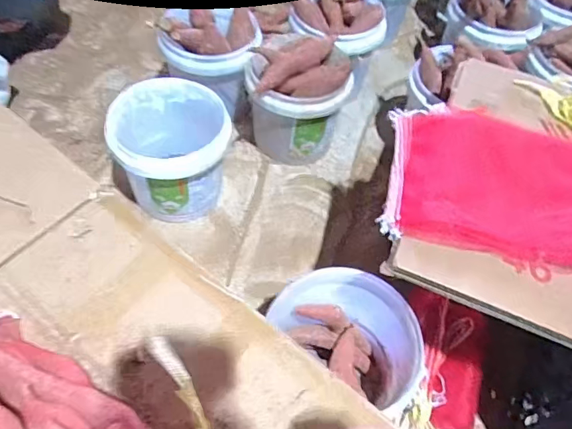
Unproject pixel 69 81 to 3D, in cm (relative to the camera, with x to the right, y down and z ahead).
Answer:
(-53.3, -32.8, 117.4)

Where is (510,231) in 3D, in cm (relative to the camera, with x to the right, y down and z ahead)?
(27.6, 2.0, 58.9)

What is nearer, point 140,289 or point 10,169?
point 140,289

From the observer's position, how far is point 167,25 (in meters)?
0.980

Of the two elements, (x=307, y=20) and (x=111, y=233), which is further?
(x=307, y=20)

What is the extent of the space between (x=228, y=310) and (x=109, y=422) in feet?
0.545

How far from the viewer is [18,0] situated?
3.808 ft

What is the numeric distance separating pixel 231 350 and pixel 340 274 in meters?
0.260

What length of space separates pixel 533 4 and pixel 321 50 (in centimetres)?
60.0

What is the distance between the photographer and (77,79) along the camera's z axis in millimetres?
1177

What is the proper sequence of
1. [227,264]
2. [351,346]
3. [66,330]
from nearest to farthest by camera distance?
[66,330], [351,346], [227,264]

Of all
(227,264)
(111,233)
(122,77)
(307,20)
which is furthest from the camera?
(122,77)

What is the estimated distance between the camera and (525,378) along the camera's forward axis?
0.796 meters

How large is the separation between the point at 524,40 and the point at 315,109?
51.8 centimetres

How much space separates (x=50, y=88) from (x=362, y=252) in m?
0.845

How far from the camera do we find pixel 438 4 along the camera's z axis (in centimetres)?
139.3

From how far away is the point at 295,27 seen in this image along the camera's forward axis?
3.508ft

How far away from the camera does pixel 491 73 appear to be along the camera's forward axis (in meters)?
0.801

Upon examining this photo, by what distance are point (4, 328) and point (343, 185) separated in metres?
0.718

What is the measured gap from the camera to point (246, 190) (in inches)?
39.56

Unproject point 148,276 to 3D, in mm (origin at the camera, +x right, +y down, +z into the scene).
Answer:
(-151, 68, 523)

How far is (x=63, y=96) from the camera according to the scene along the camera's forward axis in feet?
3.754

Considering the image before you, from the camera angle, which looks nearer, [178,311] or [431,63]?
[178,311]
